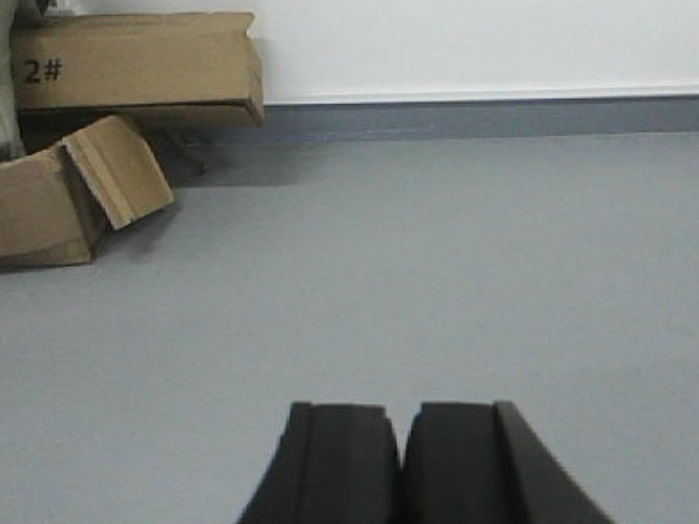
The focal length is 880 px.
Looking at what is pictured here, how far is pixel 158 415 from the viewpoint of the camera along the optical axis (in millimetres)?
1466

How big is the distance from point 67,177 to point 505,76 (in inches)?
41.55

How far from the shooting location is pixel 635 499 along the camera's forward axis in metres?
1.263

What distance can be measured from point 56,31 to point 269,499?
2.016m

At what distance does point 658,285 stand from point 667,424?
0.383m

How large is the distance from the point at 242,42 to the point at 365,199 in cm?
43.7

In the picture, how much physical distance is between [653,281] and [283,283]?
28.42 inches

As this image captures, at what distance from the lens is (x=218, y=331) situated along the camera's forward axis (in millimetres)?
1641

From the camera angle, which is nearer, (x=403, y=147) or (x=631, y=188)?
(x=631, y=188)

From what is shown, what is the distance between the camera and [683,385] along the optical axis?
145.3 centimetres

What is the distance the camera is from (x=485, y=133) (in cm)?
223.9

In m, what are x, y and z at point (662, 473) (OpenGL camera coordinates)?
(0.460, -0.311, -1.301)

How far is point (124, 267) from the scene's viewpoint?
184.2 cm

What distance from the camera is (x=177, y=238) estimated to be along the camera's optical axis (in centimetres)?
192.4

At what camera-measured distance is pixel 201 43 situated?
74.40 inches

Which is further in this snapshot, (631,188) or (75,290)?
(631,188)

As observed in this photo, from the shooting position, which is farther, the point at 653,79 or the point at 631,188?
the point at 653,79

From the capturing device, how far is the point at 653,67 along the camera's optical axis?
213.8 centimetres

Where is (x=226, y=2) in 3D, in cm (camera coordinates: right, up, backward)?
(-28.7, 60.6, -207.7)

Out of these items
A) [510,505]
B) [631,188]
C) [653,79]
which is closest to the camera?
[510,505]

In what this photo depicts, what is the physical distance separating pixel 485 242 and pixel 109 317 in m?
0.758

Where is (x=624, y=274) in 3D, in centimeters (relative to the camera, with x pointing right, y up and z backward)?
(54.0, -2.5, -172.1)

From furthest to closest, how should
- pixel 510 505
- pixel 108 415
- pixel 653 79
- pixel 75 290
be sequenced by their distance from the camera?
pixel 653 79
pixel 75 290
pixel 108 415
pixel 510 505
